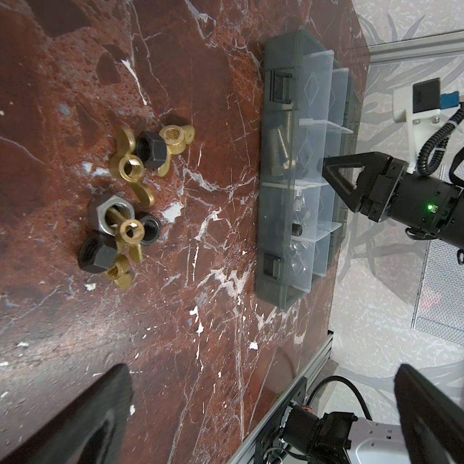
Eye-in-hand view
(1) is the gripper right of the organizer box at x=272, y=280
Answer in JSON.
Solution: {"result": false}
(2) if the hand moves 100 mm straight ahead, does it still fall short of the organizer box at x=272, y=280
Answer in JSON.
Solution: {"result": true}
